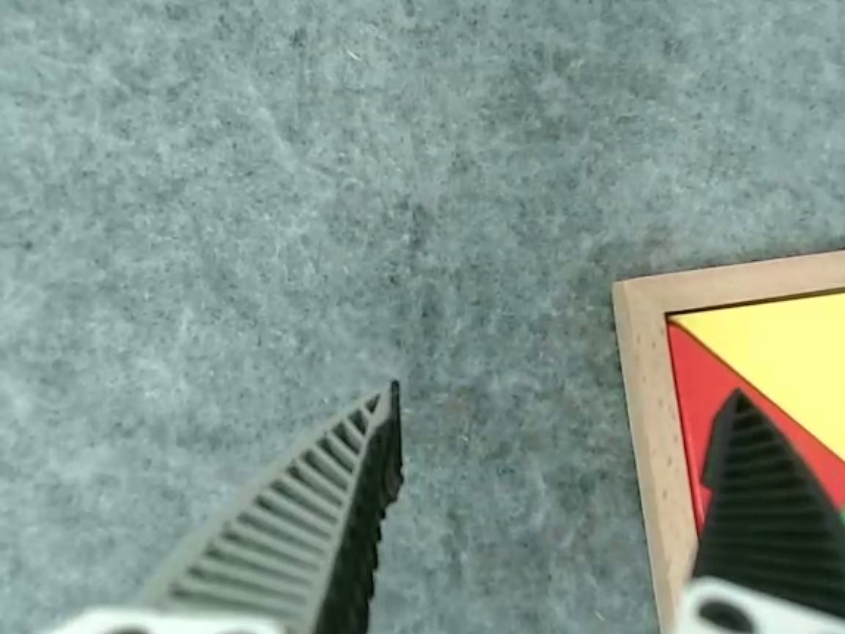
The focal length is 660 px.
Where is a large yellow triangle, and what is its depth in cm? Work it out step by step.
Position in the image: (842, 360)
Endpoints: (805, 299), (824, 443)
Size in pixels = √((824 − 805)² + (443 − 299)²) = 145 px
True size ≈ 3.9 cm
Distance from the camera = focal length × true size ÷ size in pixels = 660 × 3.9 ÷ 145 = 17.8 cm
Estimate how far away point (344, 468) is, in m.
0.105
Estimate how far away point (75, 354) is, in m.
0.150
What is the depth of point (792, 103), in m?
0.192
